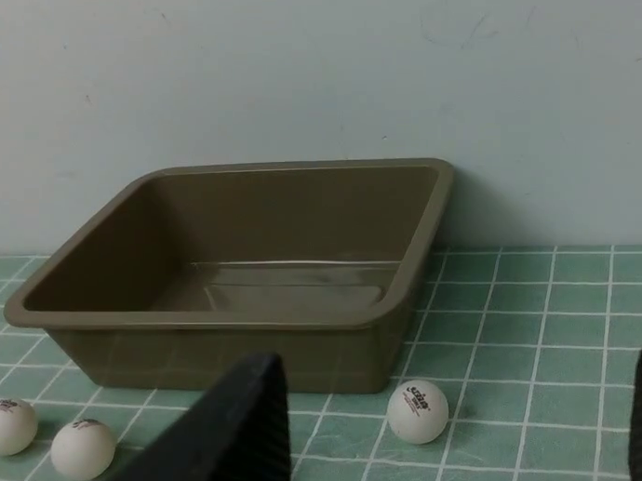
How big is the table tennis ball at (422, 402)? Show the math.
Physical size ~ 3.9 cm
Edge pixels: (404, 439), (432, 383)
Size in pixels = sqrt((432 - 404)**2 + (439 - 383)**2) = 63 px
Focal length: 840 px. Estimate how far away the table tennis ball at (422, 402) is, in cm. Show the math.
Distance from the camera = focal length * physical size / size in pixels = 840 * 3.9 / 63 = 52.0 cm
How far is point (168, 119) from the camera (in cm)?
76.0
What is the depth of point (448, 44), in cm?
66.7
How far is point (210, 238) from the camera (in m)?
0.783
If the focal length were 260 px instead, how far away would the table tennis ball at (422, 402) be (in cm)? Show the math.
Distance from the camera = focal length * physical size / size in pixels = 260 * 3.9 / 63 = 16.1 cm
